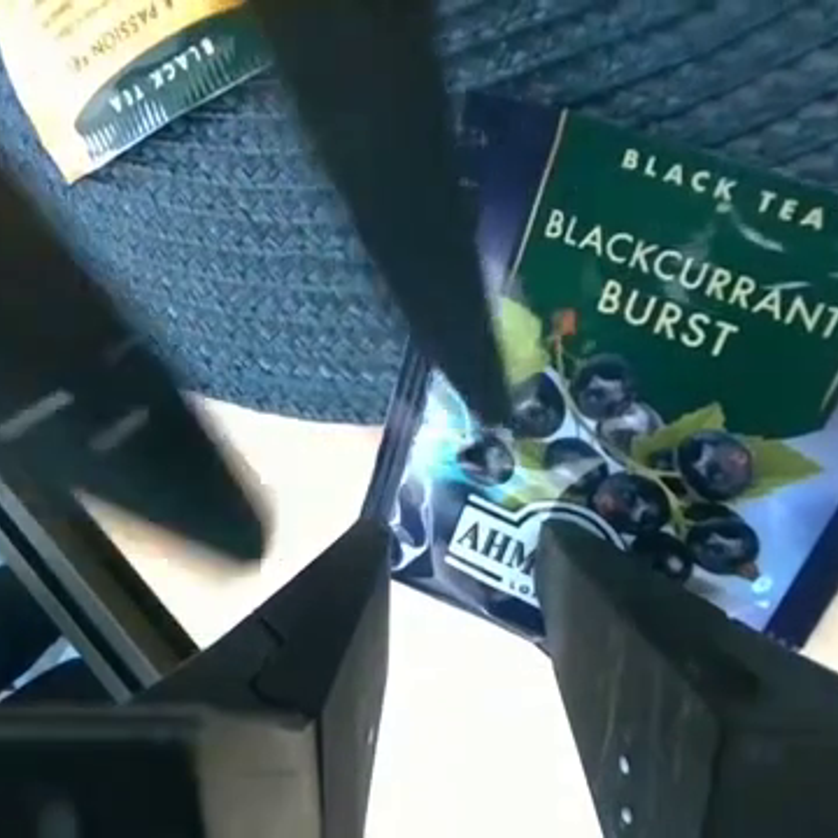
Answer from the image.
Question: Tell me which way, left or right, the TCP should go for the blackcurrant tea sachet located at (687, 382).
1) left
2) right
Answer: 2)

